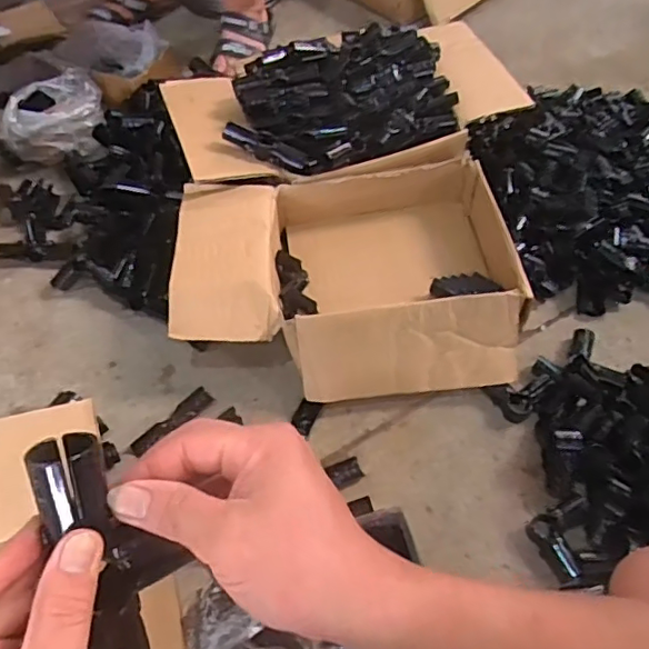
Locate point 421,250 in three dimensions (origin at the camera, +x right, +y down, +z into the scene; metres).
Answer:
(0.159, -0.121, 1.016)

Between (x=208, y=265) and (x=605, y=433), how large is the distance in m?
0.58

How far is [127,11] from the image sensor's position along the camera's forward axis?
1465 mm

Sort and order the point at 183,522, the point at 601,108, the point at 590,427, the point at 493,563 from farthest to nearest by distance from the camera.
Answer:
1. the point at 601,108
2. the point at 590,427
3. the point at 493,563
4. the point at 183,522

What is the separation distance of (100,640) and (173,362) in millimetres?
653

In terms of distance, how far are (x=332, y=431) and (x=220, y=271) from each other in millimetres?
271

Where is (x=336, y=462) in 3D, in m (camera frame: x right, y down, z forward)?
(0.016, 0.188, 0.844)

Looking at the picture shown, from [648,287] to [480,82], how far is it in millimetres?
449

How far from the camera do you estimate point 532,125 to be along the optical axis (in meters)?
1.12

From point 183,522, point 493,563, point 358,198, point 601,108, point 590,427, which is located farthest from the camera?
point 601,108

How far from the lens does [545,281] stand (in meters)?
0.97

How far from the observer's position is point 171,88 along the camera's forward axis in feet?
3.52

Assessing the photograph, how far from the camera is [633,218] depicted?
1026 millimetres

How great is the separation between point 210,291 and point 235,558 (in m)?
0.60

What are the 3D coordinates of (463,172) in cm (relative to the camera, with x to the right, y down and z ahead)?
(22.8, -24.8, 101.3)

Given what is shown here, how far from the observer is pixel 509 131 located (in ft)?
3.72

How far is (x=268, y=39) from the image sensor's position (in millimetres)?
1432

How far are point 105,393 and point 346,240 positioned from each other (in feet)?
1.45

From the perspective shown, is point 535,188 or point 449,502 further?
point 535,188

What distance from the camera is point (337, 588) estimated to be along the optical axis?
0.27m

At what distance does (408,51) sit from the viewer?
1077mm

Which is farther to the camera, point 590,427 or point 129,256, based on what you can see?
point 129,256

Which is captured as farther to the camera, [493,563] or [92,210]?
[92,210]
